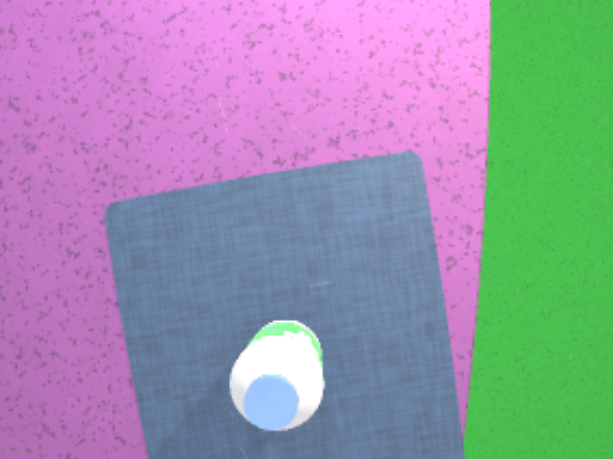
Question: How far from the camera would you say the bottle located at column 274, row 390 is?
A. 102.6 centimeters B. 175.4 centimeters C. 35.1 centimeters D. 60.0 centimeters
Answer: C

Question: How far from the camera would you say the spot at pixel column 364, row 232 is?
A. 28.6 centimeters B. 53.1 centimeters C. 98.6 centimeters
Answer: B

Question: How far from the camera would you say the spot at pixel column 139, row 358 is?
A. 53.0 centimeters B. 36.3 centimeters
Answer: A

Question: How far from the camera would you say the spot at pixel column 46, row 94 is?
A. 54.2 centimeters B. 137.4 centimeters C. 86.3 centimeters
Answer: A

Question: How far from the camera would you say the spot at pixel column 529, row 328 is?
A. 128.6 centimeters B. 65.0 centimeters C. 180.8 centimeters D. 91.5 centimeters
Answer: A

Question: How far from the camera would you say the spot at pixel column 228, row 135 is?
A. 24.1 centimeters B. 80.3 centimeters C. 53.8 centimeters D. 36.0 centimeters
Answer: C

